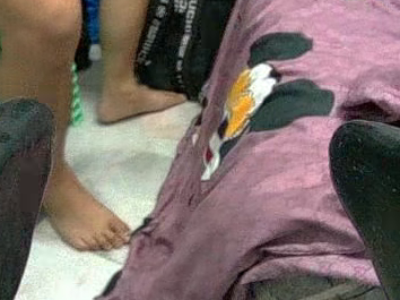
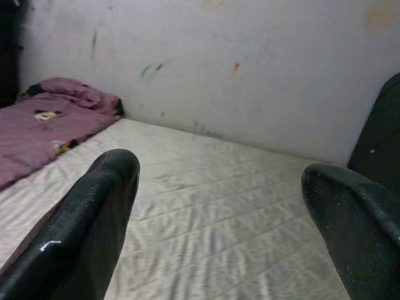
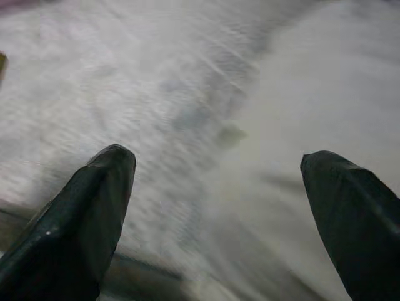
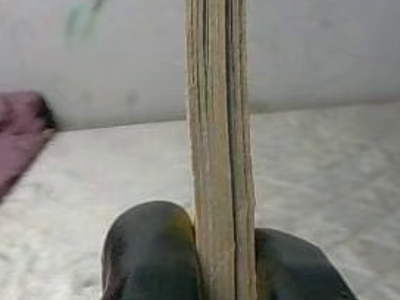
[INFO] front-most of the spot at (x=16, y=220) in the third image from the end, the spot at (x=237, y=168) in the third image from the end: spot at (x=16, y=220) in the third image from the end
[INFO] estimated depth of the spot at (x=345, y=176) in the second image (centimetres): 8
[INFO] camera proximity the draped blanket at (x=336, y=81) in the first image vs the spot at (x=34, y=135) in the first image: spot at (x=34, y=135) in the first image
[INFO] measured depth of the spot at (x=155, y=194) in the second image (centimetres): 89
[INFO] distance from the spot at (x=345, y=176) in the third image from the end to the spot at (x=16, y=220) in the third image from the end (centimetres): 80
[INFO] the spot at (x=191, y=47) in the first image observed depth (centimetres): 123
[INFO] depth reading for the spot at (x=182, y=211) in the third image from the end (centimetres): 83
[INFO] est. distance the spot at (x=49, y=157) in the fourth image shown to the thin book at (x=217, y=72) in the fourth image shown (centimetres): 136
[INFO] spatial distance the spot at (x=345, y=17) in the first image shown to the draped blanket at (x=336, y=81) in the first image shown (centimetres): 21
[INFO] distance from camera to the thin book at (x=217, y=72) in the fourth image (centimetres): 8
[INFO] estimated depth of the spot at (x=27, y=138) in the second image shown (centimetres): 102
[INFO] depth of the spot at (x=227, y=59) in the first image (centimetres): 90
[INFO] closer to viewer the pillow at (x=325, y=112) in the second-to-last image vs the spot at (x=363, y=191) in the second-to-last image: spot at (x=363, y=191) in the second-to-last image
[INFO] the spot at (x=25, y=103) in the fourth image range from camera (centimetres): 146
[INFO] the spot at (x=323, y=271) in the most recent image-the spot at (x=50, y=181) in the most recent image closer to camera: spot at (x=323, y=271) in the most recent image
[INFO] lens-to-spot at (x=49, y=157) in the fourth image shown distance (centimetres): 139
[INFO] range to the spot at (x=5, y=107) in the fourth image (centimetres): 147
